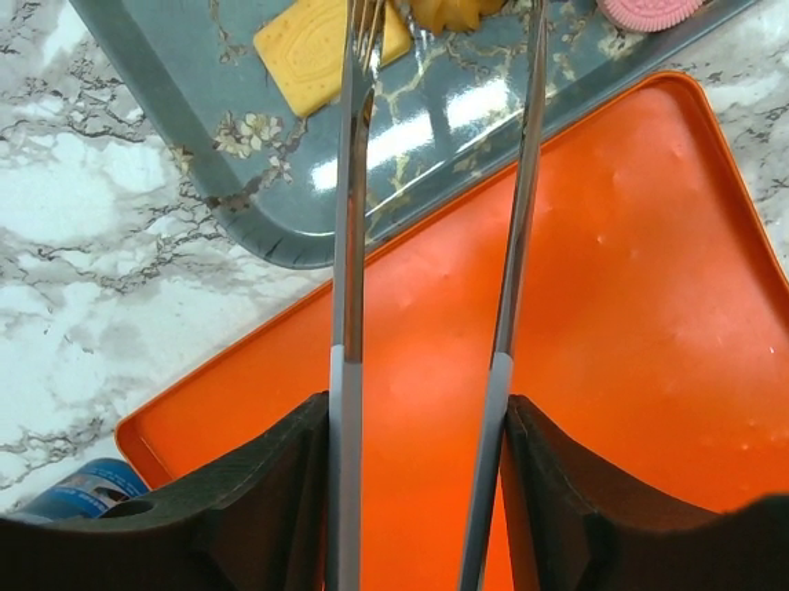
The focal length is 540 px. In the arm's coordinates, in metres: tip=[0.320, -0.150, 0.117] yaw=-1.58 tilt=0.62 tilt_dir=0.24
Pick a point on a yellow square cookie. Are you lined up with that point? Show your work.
Yellow square cookie: pixel (332, 47)
Where the gripper would land if lowered straight down: (467, 319)
Offset right in the image ≈ -0.051 m
Offset up in the image ≈ 0.110 m
Image right, in the arm's axes = (cos(yaw), sin(yaw)) = (cos(-1.58), sin(-1.58)) = (-0.009, -1.000)
Image up, in the arm's axes = (-sin(yaw), cos(yaw)) = (1.000, -0.009)
Move = offset right × image right + offset up × image up = -0.051 × (-0.009, -1.000) + 0.110 × (1.000, -0.009) = (0.110, 0.050) m
Target = tip + move = (0.320, -0.150) + (0.110, 0.050) = (0.430, -0.100) m
Distance to move = √(0.110² + 0.050²) = 0.121 m
Lined up (within 0.02 m)? 0.121 ≥ 0.02, so no
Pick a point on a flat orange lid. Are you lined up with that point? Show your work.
Flat orange lid: pixel (647, 346)
Where the gripper would land if lowered straight down: (467, 319)
Offset right in the image ≈ 0.079 m
Offset up in the image ≈ -0.009 m
Image right, in the arm's axes = (cos(yaw), sin(yaw)) = (cos(-1.58), sin(-1.58)) = (-0.009, -1.000)
Image up, in the arm's axes = (-sin(yaw), cos(yaw)) = (1.000, -0.009)
Move = offset right × image right + offset up × image up = 0.079 × (-0.009, -1.000) + (-0.009) × (1.000, -0.009) = (-0.010, -0.079) m
Target = tip + move = (0.320, -0.150) + (-0.010, -0.079) = (0.310, -0.229) m
Distance to move = √((-0.010)² + (-0.079)²) = 0.080 m
Lined up (within 0.02 m)? 0.080 ≥ 0.02, so no
